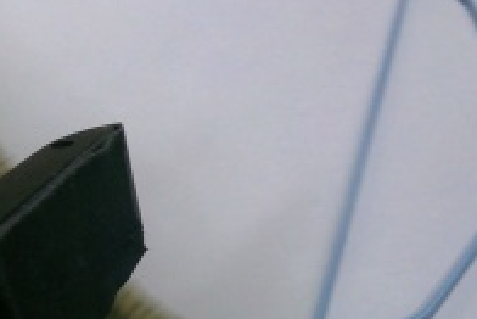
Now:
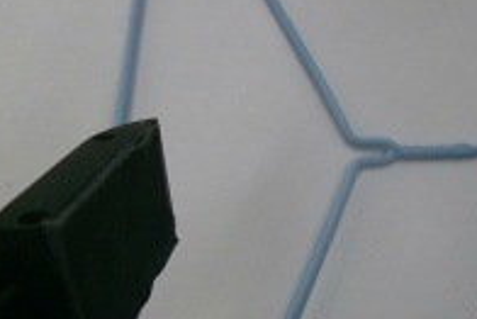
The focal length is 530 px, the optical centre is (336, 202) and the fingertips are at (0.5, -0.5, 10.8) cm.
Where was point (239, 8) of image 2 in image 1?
[464, 43]
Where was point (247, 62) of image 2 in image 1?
[465, 79]
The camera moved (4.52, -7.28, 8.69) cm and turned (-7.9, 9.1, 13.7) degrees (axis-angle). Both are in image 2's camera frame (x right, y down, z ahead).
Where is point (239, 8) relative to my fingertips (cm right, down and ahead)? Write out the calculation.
Match in image 1: (464, 43)
Lens distortion: small
Without the rotation = (464, 43) rotated by (7.9, -9.1, -13.7) degrees = (332, -53)
Parallax in x = 332 - 239 = 93 px
Pixels from centre = 332 - 336 = -4 px
Depth = (focal length * move right - pixels from centre * move ahead) / parallax = (530 * 4.52 - (-4) * 8.69) / 93 = (2395.6 - (-34.76)) / 93 = 2430.36 / 93 = 26.1 cm
Right of the camera = (x - centre x) * depth / focal length = (239 - 336) * 26.1 / 530 = -4.8 cm
Down from the camera = (y - centre y) * depth / focal length = (8 - 202) * 26.1 / 530 = -9.6 cm
Offset = (right, down, depth) - fingertips = (-4.8, -9.6, 26.1) - (0.5, -0.5, 10.8) = (-5.3, -9.1, 15.3) cm
Would the fingertips close on that exact spot? no
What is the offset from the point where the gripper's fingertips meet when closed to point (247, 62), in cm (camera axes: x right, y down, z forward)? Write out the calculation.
Match in image 1: (465, 79)
Lens distortion: small
Without the rotation = (465, 79) rotated by (7.9, -9.1, -13.7) degrees = (341, -15)
Parallax in x = 341 - 247 = 94 px
Pixels from centre = 341 - 336 = 5 px
Depth = (focal length * move right - pixels from centre * move ahead) / parallax = (530 * 4.52 - 5 * 8.69) / 94 = (2395.6 - 43.45) / 94 = 2352.15 / 94 = 25.0 cm
Right of the camera = (x - centre x) * depth / focal length = (247 - 336) * 25.0 / 530 = -4.2 cm
Down from the camera = (y - centre y) * depth / focal length = (62 - 202) * 25.0 / 530 = -6.6 cm
Offset = (right, down, depth) - fingertips = (-4.2, -6.6, 25.0) - (0.5, -0.5, 10.8) = (-4.7, -6.1, 14.2) cm
Would the fingertips close on that exact spot? no
